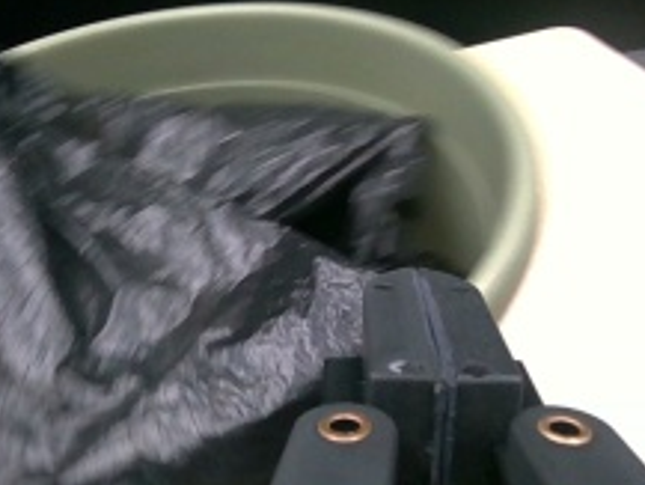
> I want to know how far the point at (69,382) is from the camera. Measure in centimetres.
13.8
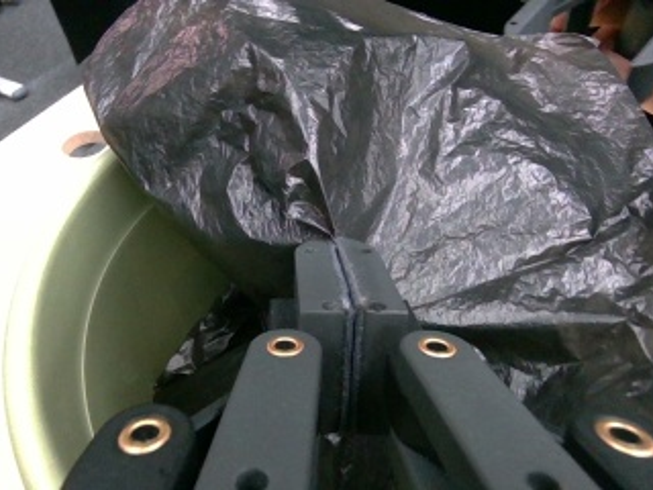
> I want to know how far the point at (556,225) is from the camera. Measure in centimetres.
13.0
